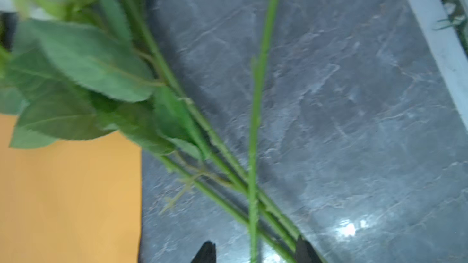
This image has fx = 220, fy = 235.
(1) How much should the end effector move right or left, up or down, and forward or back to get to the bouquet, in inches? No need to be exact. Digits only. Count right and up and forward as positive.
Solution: (-3, 2, 2)
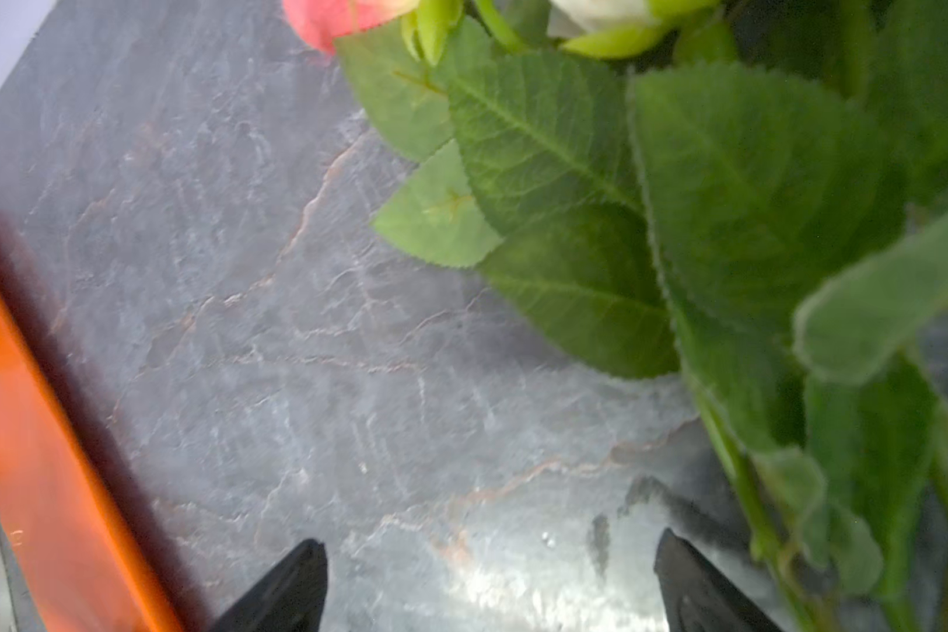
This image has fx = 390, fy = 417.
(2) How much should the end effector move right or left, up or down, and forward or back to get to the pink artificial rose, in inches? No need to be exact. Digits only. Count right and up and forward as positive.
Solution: (-2, 4, 3)
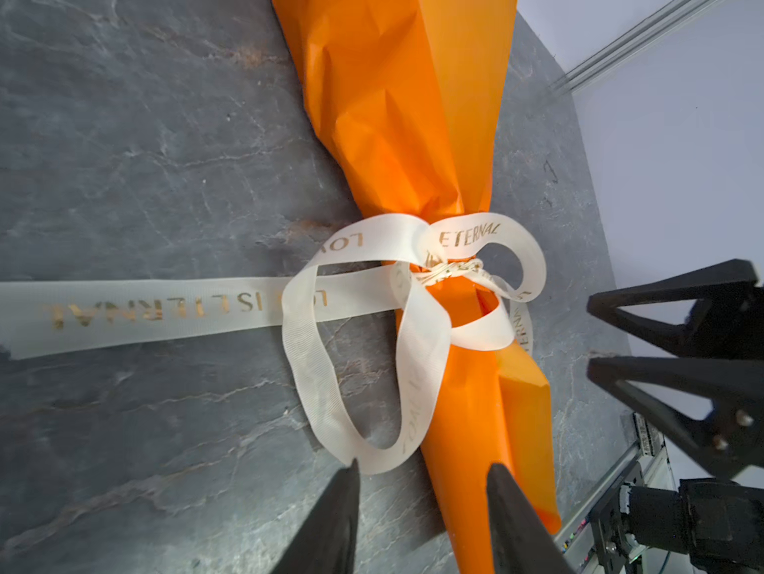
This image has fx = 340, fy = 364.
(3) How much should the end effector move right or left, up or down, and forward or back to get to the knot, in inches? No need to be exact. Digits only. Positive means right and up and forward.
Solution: (1, 0, 5)
